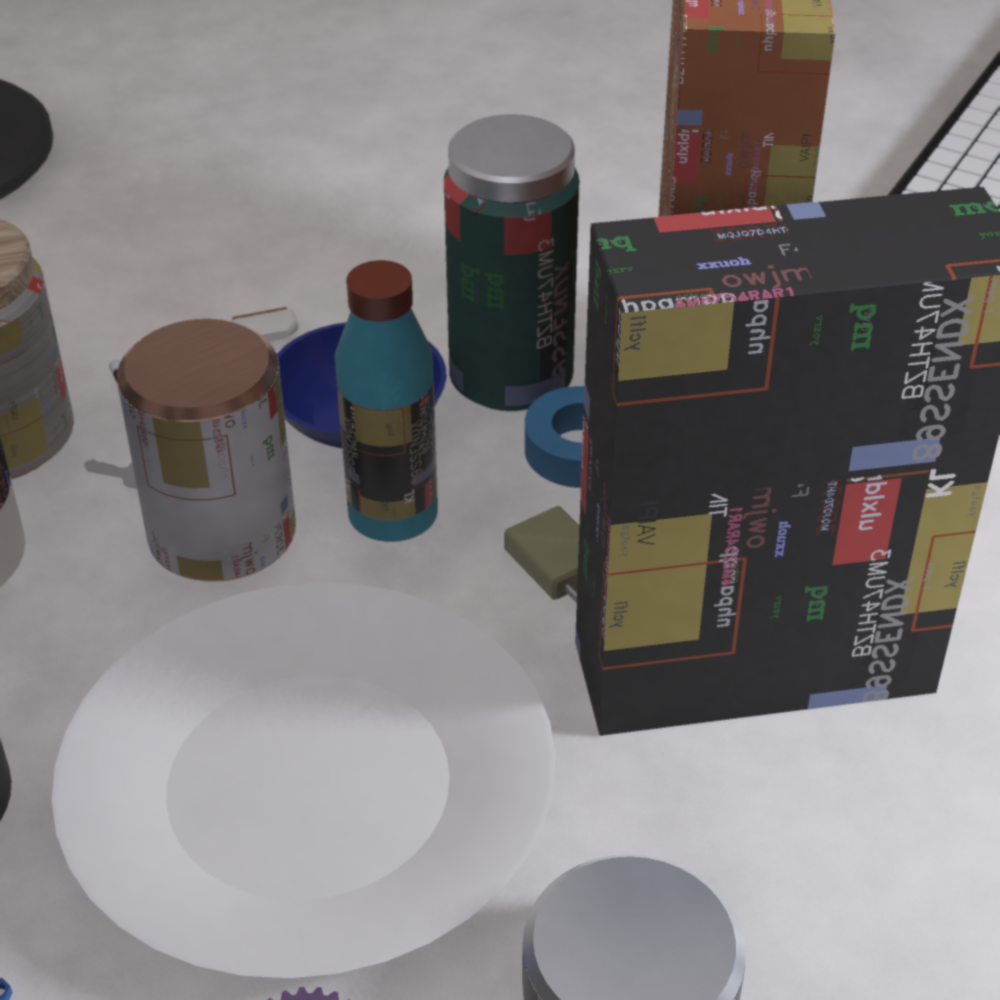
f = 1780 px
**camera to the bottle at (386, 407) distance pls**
The depth is 83.0 centimetres.

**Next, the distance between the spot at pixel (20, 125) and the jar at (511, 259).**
42.7 centimetres

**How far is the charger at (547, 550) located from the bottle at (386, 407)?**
Approximately 10.7 centimetres.

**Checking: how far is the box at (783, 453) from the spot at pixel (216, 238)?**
Best guess: 50.2 centimetres.

